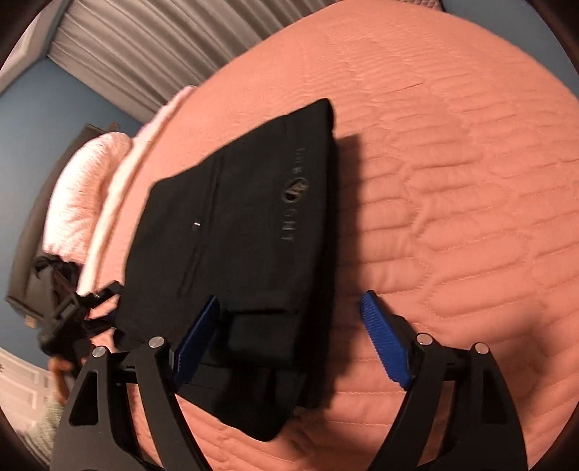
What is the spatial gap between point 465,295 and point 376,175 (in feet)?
0.254

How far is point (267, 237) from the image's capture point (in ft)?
0.380

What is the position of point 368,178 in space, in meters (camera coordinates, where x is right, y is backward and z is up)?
(0.043, -0.116, 0.033)

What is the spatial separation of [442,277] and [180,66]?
1885 mm

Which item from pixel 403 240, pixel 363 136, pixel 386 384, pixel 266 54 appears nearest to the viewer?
pixel 386 384

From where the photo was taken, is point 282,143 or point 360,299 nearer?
point 360,299

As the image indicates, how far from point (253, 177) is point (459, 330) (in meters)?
0.143

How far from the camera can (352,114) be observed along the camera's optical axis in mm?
147

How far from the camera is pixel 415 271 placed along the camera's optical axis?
83mm

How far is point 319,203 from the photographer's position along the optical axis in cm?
10.3

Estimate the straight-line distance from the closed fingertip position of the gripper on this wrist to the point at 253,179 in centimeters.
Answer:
8.0

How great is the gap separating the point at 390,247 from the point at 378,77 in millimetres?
164

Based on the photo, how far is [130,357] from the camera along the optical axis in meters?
0.060

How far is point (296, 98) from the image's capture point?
0.208 meters

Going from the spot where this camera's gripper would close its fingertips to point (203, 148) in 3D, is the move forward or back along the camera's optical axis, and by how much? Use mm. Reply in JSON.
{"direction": "forward", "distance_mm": 166}

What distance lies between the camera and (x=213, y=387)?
0.102 metres

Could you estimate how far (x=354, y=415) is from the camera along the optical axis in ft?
0.226

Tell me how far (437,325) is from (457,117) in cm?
12.3

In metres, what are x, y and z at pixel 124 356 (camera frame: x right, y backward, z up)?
(-0.065, -0.061, -0.047)

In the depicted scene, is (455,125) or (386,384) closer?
(386,384)

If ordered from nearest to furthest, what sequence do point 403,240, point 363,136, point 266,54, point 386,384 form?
1. point 386,384
2. point 403,240
3. point 363,136
4. point 266,54

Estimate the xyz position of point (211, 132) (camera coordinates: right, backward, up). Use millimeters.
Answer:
(-127, -317, 169)

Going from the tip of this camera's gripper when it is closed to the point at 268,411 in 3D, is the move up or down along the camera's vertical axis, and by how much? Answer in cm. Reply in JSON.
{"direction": "down", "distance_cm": 4.5}

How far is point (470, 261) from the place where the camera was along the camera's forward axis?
0.231 ft

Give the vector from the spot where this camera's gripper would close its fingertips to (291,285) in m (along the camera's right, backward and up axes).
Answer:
(-0.001, 0.035, 0.016)

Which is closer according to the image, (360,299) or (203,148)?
(360,299)

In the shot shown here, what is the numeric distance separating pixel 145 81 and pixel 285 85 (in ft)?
6.101
